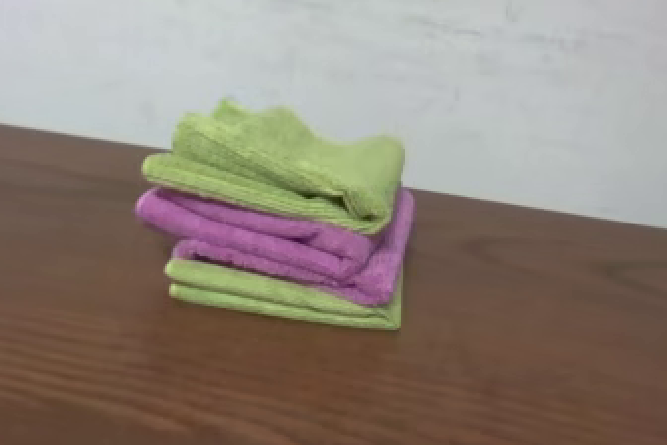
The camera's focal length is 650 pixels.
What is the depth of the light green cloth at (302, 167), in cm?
40.8
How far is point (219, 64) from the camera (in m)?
0.635
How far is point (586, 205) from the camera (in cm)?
64.9
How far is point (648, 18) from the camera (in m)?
0.565
